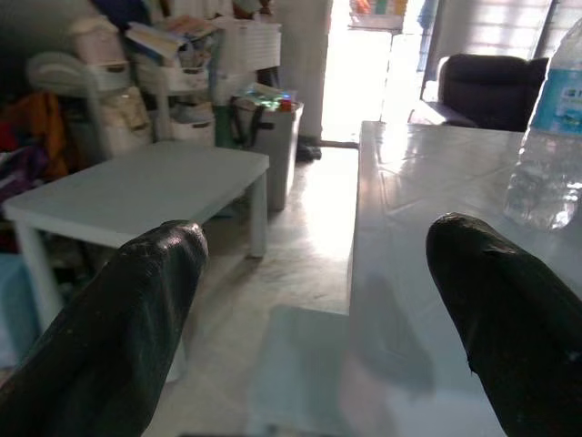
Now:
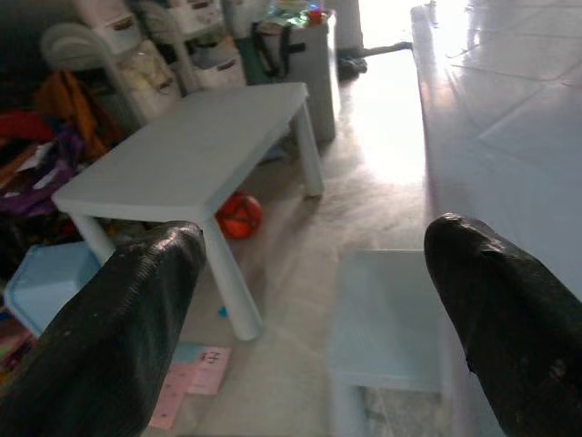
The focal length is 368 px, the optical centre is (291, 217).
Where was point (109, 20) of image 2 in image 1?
[105, 62]
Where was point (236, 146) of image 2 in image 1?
[199, 195]
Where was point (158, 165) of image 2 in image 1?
[121, 196]
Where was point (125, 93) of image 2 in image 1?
[100, 126]
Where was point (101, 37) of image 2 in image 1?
[92, 73]
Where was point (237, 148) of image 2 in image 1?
[199, 197]
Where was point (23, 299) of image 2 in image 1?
out of view
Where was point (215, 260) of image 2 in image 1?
hidden
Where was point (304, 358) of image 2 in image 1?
[219, 406]
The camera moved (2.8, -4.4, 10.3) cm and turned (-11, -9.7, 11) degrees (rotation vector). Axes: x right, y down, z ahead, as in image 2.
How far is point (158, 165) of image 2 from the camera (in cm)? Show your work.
Match in image 1: (121, 196)
Lens distortion: small
With the camera's turn undone = (121, 196) rotated by (11, 9.7, -11) degrees = (181, 153)
Disparity in x = 181 − 158 = 23 px
Pixels from centre = 181 − 291 = -110 px
Depth = (focal length × move right − pixels from centre × move ahead) / disparity = (368 × 2.8 − (-110) × 10.3) / 23 = (1030.4 − (-1133)) / 23 = 2163.4 / 23 = 94.1 cm
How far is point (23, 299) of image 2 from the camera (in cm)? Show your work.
Match in image 1: out of view, so can't triangulate
Depth by eye ≈ 88.6 cm
